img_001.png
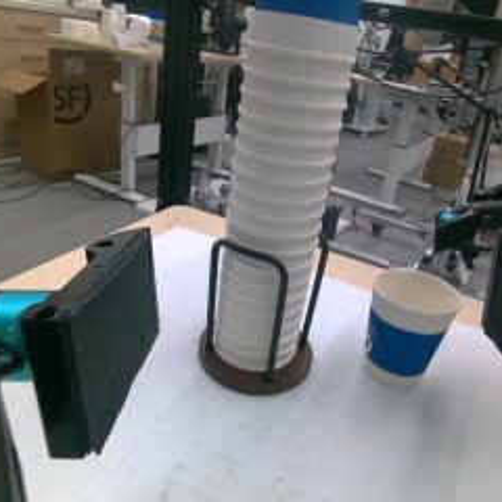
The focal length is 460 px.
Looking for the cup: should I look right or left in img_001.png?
right
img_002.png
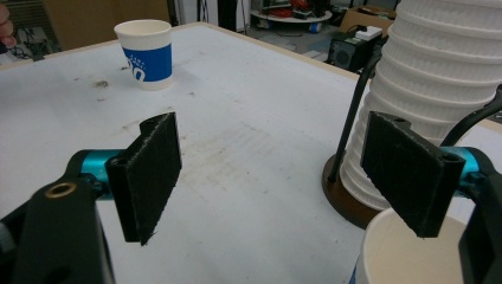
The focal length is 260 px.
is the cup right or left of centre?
left
